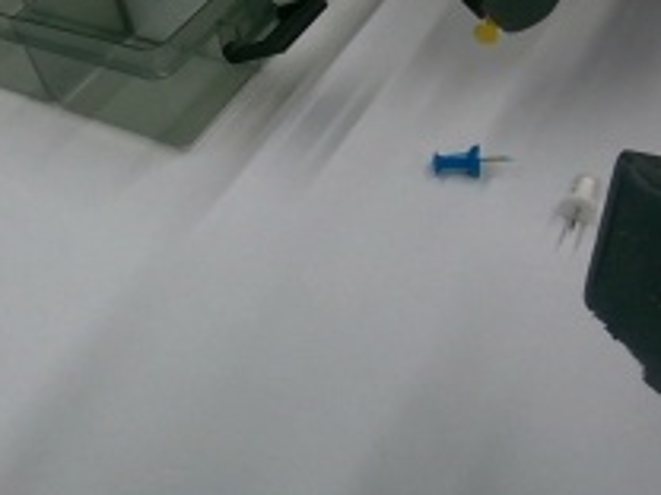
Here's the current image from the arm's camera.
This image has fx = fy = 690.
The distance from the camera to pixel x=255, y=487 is 0.16 meters.
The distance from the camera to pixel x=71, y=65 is 0.22 meters.
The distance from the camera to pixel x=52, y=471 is 0.16 meters.
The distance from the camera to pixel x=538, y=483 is 0.16 meters.
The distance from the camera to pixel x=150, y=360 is 0.18 meters.
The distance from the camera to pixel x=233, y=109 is 0.24 meters.
